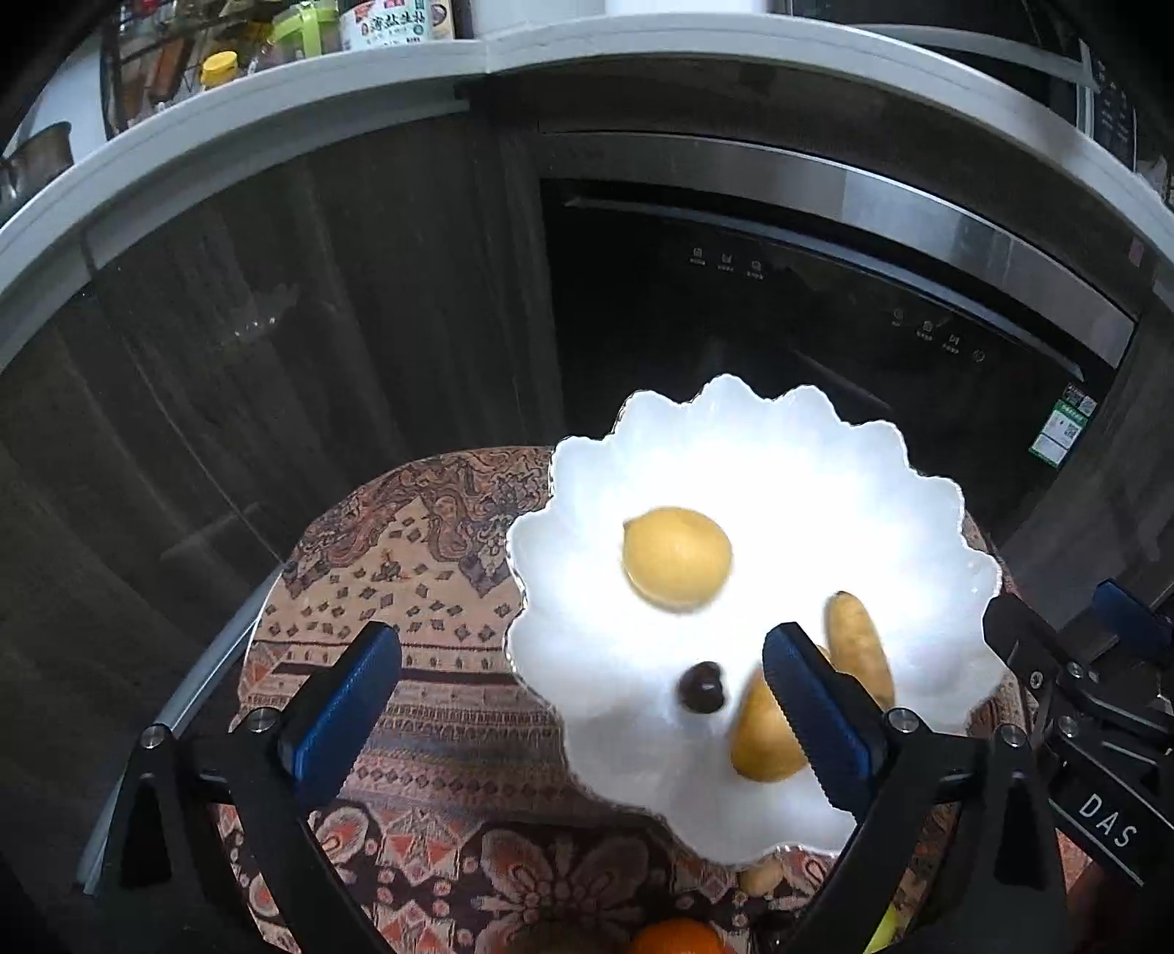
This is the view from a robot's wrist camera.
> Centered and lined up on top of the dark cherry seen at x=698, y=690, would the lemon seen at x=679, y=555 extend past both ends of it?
yes
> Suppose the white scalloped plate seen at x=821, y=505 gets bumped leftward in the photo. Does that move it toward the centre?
yes
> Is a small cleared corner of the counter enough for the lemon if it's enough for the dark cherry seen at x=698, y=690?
no
